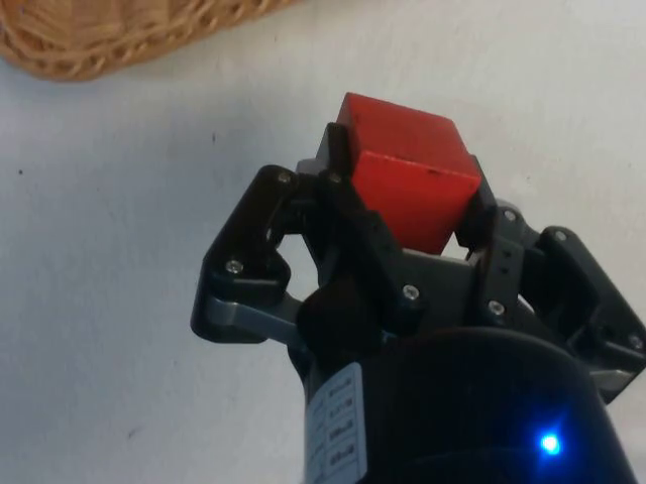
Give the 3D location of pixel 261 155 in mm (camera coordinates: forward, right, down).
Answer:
(387, -40, -61)

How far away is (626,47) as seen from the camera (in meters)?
0.398

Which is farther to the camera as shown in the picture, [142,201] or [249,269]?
[142,201]

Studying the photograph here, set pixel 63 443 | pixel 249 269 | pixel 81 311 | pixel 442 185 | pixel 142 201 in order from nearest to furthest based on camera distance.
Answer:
1. pixel 249 269
2. pixel 442 185
3. pixel 142 201
4. pixel 81 311
5. pixel 63 443

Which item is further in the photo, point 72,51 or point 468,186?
point 72,51

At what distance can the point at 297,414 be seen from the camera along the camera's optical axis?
51.0cm

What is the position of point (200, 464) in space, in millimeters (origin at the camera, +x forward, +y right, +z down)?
(516, -104, 177)

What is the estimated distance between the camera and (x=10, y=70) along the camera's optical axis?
333 mm

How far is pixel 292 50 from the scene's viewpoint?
0.358m

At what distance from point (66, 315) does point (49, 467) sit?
0.147m

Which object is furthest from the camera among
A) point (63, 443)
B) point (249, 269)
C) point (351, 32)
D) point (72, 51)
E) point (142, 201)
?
point (63, 443)

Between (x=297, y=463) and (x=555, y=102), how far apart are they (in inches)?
14.12

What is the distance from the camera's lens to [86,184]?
0.375 m

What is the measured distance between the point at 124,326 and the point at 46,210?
3.89 inches

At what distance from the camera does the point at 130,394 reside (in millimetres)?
464

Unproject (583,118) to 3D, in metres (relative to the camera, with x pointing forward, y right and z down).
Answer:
(0.420, 0.176, -0.091)

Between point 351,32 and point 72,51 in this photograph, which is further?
point 351,32

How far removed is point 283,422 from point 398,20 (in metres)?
0.325

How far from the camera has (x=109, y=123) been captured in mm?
359

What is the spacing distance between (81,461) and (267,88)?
0.329 metres

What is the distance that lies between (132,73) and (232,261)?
23.7 cm

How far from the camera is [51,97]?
34.6cm

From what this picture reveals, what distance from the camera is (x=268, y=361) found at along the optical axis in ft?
1.559
